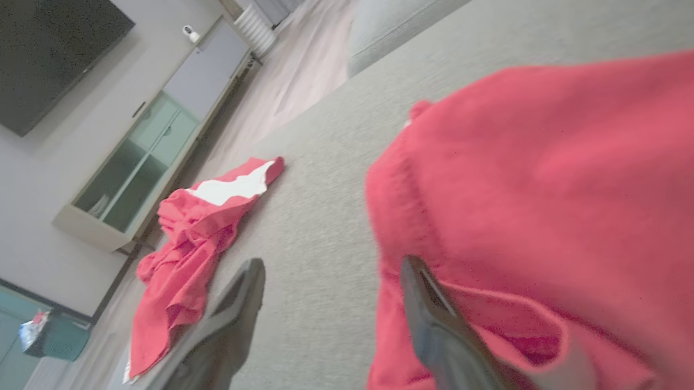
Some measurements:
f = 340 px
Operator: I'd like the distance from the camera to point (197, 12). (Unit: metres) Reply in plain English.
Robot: I'd estimate 3.28m.
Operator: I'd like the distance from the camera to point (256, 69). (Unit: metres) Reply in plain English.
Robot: I'd estimate 3.25m.
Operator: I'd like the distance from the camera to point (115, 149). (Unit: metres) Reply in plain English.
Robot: I'd estimate 2.01m.
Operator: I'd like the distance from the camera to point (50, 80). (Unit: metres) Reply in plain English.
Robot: I'd estimate 2.03m.
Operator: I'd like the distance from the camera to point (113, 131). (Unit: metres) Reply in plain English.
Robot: I'd estimate 2.33m.
